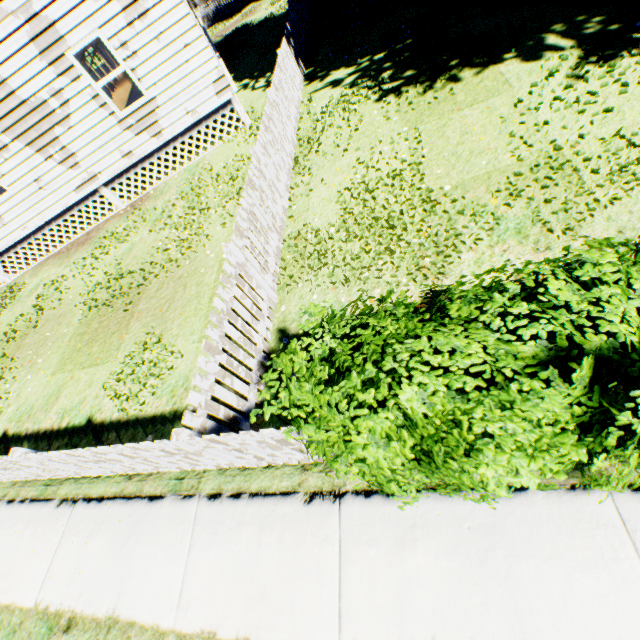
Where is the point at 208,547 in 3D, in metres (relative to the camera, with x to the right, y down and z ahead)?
(-1.21, 2.47, 3.47)

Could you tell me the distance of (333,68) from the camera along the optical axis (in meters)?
9.87

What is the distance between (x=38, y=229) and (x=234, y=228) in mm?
10111

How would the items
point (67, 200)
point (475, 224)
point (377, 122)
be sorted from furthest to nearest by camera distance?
point (67, 200) → point (377, 122) → point (475, 224)

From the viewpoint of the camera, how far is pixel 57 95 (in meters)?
8.28

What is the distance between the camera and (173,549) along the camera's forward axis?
362 centimetres

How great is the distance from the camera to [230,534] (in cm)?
345

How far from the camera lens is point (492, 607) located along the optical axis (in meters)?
2.39

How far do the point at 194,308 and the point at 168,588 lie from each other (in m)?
4.15

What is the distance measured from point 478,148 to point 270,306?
14.1ft

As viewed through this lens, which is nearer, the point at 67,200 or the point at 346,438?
the point at 346,438

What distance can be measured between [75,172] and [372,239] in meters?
9.83

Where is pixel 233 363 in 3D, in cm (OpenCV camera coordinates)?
(-103, 52, 383)

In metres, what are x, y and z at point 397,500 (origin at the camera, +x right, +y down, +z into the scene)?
(0.69, 1.60, 2.84)

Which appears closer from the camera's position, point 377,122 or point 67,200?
point 377,122

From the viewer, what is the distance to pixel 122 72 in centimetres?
849

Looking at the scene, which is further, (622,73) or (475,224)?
(622,73)

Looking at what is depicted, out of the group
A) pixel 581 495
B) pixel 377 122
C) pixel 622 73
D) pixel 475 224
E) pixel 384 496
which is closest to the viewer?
pixel 581 495

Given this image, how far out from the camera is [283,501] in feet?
11.2

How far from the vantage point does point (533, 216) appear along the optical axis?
4.13 meters

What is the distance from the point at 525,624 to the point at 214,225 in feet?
25.9

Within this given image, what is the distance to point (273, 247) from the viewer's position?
5.54 m

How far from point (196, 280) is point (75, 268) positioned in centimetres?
567
